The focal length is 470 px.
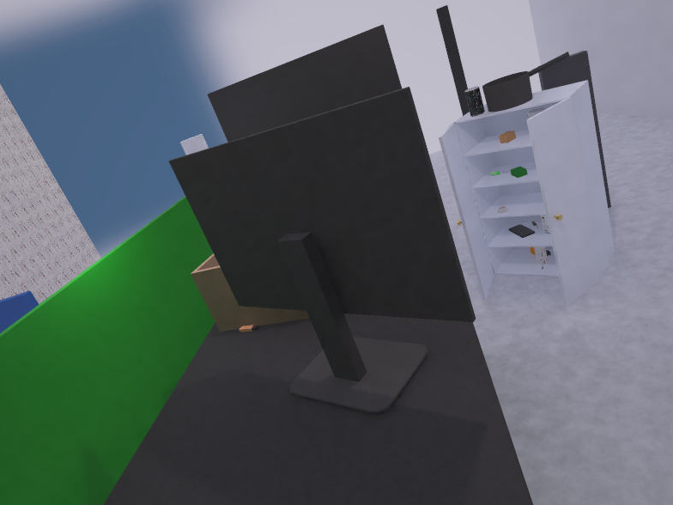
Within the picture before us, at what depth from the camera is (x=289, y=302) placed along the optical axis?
84.9cm

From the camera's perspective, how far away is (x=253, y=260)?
85.0cm

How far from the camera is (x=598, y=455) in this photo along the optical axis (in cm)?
139.2

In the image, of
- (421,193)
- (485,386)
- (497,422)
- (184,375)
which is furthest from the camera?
(184,375)

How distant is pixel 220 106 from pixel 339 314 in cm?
121.0

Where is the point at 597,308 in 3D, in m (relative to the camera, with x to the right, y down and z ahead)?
(1.097, 0.236, 1.989)

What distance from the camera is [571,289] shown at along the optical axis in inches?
81.37

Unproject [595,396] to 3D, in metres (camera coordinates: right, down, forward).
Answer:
(0.867, 0.482, 1.588)

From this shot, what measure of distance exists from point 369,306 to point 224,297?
1.719ft

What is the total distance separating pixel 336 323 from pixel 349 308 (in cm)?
3.2

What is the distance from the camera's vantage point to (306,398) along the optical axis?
32.17 inches

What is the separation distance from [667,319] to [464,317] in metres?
1.593

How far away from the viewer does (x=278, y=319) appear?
112.4 cm

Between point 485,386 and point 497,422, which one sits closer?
point 497,422

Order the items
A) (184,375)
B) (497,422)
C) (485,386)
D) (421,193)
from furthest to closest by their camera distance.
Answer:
(184,375), (485,386), (497,422), (421,193)

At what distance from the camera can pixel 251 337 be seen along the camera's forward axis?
1.111 metres

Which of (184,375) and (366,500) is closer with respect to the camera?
(366,500)

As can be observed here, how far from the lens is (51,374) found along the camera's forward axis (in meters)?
0.997

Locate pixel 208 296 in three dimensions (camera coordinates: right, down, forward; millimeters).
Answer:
(-314, 108, 1157)

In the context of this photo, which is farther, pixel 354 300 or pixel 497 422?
pixel 354 300

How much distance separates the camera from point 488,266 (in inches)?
96.83

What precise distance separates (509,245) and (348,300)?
1.856 meters

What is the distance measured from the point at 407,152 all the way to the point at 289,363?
545 mm
